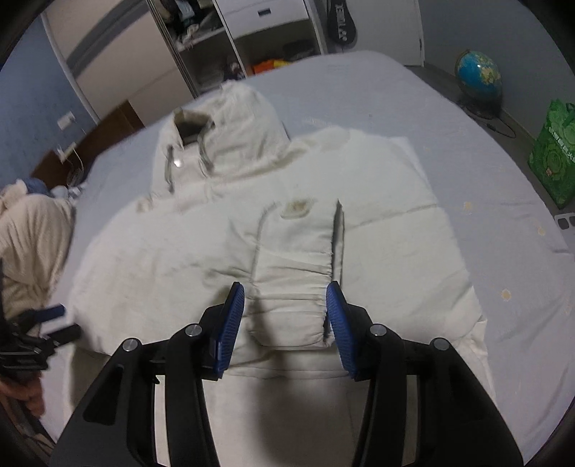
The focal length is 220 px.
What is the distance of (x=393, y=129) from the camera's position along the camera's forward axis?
286 mm

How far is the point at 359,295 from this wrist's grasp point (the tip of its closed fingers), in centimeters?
5.1

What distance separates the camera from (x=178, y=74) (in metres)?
1.028

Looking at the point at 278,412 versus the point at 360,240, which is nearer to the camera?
the point at 278,412

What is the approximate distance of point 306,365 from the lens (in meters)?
0.132

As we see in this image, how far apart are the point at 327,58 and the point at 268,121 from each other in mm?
596

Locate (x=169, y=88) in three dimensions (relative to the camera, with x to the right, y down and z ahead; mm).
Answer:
(-777, -965, 1089)

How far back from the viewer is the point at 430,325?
116 millimetres

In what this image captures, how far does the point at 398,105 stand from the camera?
0.326m

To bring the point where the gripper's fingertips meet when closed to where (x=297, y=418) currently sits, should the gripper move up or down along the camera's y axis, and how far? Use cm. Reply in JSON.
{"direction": "down", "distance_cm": 8.4}

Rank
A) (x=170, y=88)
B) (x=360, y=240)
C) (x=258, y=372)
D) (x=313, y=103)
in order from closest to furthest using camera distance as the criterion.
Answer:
(x=258, y=372) → (x=360, y=240) → (x=313, y=103) → (x=170, y=88)

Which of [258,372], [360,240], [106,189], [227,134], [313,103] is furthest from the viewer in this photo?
[106,189]

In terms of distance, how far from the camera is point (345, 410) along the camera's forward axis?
104 millimetres

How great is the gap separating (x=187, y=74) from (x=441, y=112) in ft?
4.855

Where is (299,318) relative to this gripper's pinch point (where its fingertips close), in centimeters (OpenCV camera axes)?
(0.6, 1.2, -0.6)

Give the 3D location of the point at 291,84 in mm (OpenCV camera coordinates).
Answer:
(12, -405, 507)

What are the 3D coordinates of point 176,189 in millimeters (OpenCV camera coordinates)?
(-164, -66, 299)

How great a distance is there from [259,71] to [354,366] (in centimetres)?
172.4

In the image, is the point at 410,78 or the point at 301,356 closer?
the point at 301,356

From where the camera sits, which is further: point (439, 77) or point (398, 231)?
point (439, 77)

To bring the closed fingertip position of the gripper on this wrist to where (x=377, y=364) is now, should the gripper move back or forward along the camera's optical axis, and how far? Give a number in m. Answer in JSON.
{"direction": "back", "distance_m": 0.069}

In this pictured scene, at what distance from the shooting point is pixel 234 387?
134mm

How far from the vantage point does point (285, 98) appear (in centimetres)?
44.8

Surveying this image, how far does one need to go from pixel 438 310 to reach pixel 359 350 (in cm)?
9.1

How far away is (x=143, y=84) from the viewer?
1015 millimetres

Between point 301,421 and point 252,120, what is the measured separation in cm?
33.6

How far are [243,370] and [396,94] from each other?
1.683 feet
